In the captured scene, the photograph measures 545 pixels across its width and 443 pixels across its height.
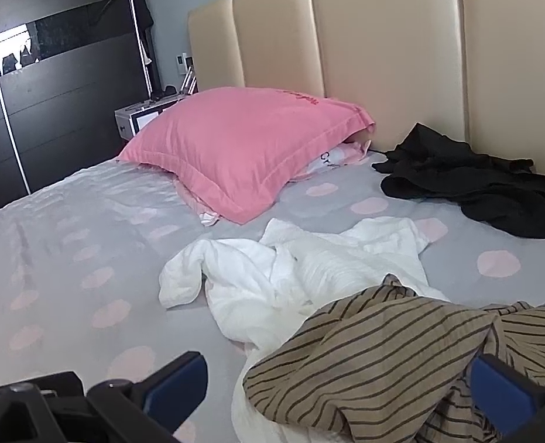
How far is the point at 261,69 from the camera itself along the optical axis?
1404 mm

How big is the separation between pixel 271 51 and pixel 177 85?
116.3cm

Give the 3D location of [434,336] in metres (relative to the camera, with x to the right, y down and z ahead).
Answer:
(0.117, 0.084, 0.299)

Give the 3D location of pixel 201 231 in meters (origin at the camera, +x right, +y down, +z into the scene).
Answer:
(-0.147, 0.019, 0.894)

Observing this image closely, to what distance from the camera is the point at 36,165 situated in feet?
7.547

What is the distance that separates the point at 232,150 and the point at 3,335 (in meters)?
0.630

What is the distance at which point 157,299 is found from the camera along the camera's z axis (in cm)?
68.3

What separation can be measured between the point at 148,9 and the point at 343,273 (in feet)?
7.898

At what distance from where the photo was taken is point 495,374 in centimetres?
10.5

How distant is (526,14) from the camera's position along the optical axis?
1.985 feet

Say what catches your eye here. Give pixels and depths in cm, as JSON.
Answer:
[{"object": "black garment", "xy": [489, 189], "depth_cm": 69.0}, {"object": "striped tan garment", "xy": [394, 368], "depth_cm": 31.2}]

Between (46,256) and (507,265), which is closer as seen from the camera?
(507,265)

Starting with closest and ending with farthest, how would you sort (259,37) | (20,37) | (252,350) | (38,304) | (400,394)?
(400,394) < (252,350) < (38,304) < (259,37) < (20,37)

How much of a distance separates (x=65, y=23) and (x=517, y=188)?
2465mm

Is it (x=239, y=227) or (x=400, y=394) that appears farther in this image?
(x=239, y=227)

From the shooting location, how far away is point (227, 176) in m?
0.971

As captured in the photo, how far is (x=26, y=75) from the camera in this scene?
6.980ft

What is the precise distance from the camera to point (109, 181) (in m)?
1.417
